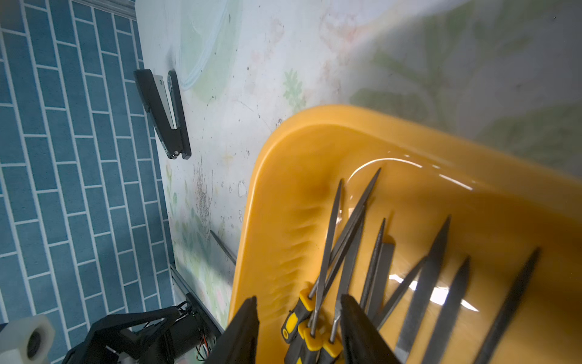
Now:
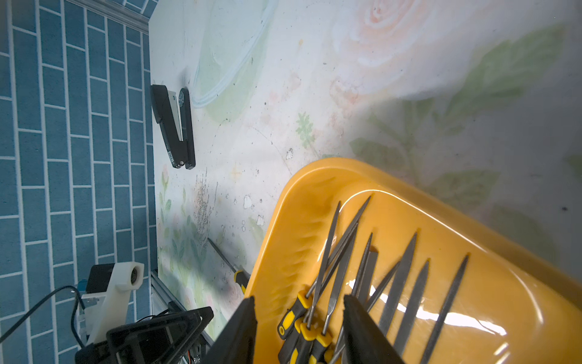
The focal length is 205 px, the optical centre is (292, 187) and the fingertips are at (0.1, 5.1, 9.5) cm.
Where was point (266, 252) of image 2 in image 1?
[247, 248]
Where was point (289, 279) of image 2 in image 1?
[288, 277]
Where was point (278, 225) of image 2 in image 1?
[256, 214]
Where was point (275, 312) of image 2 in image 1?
[277, 313]
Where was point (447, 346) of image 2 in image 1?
out of view
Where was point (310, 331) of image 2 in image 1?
[315, 339]
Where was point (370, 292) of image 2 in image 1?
[386, 295]
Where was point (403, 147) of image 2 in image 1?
[426, 91]
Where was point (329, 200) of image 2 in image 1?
[326, 179]
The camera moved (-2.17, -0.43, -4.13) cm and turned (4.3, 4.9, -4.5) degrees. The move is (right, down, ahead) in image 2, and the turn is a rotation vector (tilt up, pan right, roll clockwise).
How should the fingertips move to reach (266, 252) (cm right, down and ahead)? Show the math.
Match in image 1: (247, 248)
Lens distortion: small
Corrected for the turn = (247, 248) rotated by (-4.3, -4.9, 4.5) degrees = (221, 262)
Parallax in x = 221 − 266 = -45 px
Pixels from centre = 221 − 292 = -71 px
Depth = (focal length × move right − pixels from centre × move ahead) ÷ parallax = (205 × (-2.17) − (-71) × (-4.13)) ÷ (-45) = (-444.85 − 293.23) ÷ (-45) = -738.08 ÷ (-45) = 16.4 cm
Right of the camera ≈ -2.1 cm
Down from the camera ≈ 4.8 cm
From the fingertips = (right, down, depth) − fingertips = (-2.1, 4.8, 16.4) − (0.1, 5.1, 9.5) = (-2.2, -0.3, 6.9) cm
Would the fingertips close on that exact spot? no
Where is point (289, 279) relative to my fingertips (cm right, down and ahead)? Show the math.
Match in image 1: (288, 277)
Lens distortion: small
Corrected for the turn = (288, 277) rotated by (-4.3, -4.9, 4.5) degrees = (262, 295)
Parallax in x = 262 − 289 = -27 px
Pixels from centre = 262 − 292 = -30 px
Depth = (focal length × move right − pixels from centre × move ahead) ÷ parallax = (205 × (-2.17) − (-30) × (-4.13)) ÷ (-27) = (-444.85 − 123.9) ÷ (-27) = -568.75 ÷ (-27) = 21.1 cm
Right of the camera ≈ -0.4 cm
Down from the camera ≈ 8.8 cm
From the fingertips = (right, down, depth) − fingertips = (-0.4, 8.8, 21.1) − (0.1, 5.1, 9.5) = (-0.5, 3.7, 11.6) cm
Would the fingertips close on that exact spot? no
